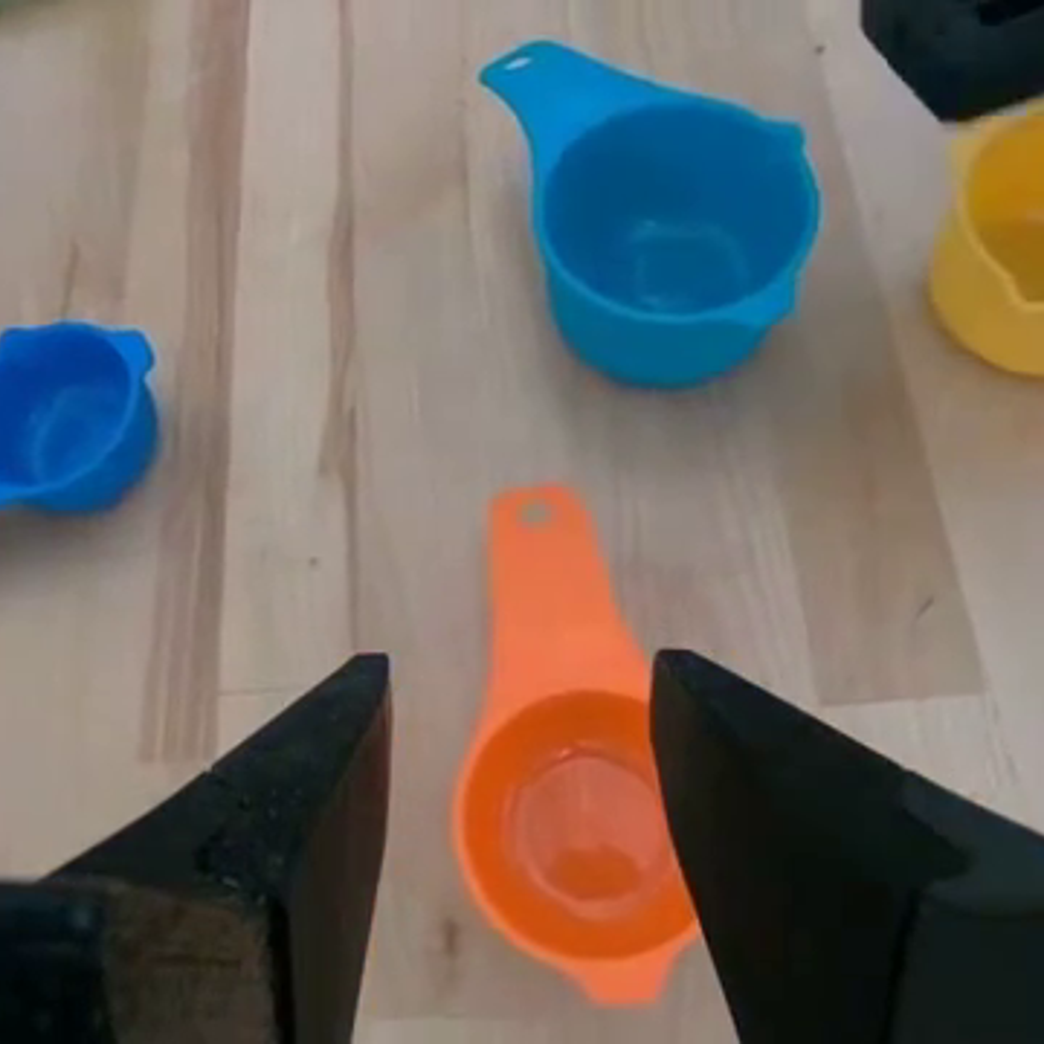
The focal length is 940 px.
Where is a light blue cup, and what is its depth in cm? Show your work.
Location: (668, 233)
Endpoints: (632, 74), (724, 373)
Size in pixels = √((724 − 632)² + (373 − 74)²) = 313 px
Real size ≈ 10.1 cm
Distance from the camera = focal length × real size / size in pixels = 940 × 10.1 / 313 = 30.3 cm
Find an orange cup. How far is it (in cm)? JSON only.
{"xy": [575, 798], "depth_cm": 26.9}
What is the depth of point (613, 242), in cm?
32.9
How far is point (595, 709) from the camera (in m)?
0.253
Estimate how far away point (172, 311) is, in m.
0.366
